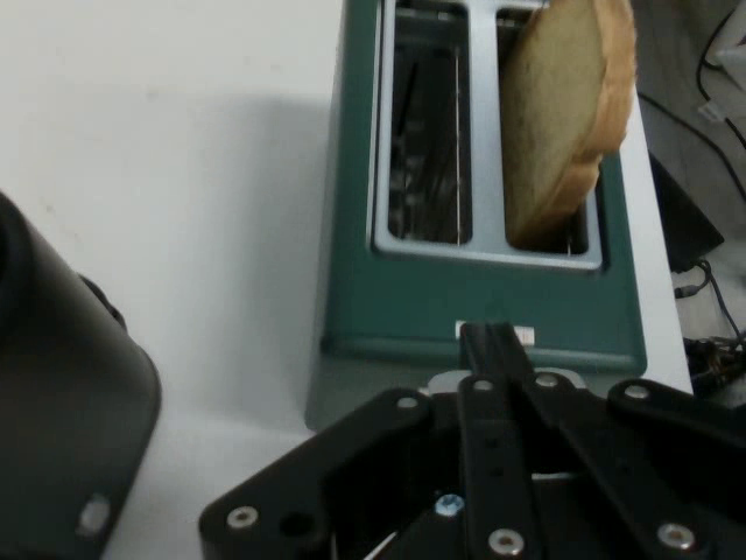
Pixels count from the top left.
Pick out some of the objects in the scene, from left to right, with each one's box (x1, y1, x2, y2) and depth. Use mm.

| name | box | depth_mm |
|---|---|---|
| black cylindrical container | [0, 195, 160, 560] | 299 |
| green toaster | [307, 0, 646, 429] | 283 |
| bread slice | [500, 0, 635, 249] | 300 |

